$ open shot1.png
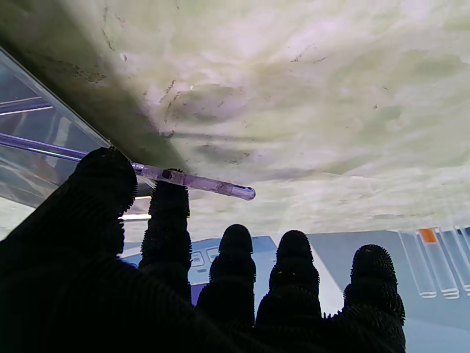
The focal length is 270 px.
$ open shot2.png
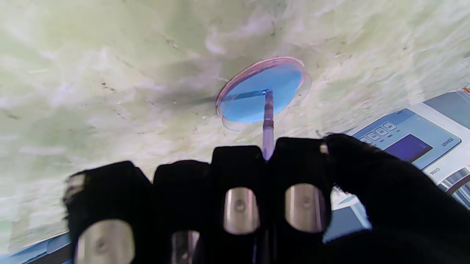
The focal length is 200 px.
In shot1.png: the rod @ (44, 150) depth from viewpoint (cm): 13.8
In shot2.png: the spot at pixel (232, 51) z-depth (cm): 12.8
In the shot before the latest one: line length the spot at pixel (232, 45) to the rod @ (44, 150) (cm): 11.3
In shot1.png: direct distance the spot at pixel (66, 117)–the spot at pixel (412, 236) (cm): 58.2
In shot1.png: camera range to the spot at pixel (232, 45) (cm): 10.1
